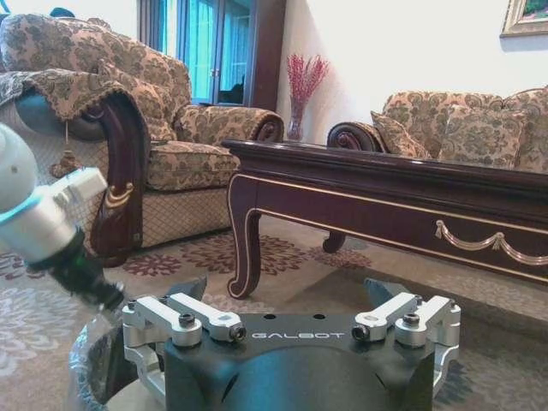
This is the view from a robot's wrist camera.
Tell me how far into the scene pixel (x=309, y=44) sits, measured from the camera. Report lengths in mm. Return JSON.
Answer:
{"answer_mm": 3106}
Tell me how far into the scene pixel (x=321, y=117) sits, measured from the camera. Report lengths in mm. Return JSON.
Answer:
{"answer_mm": 3115}
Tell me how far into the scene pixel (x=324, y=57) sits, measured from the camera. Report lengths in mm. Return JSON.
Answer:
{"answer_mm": 3032}
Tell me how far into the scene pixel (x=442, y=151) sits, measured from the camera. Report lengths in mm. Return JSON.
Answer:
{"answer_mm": 2166}
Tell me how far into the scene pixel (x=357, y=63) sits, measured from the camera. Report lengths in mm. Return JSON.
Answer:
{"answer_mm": 2875}
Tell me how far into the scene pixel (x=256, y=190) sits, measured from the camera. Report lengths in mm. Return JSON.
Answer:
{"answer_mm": 1012}
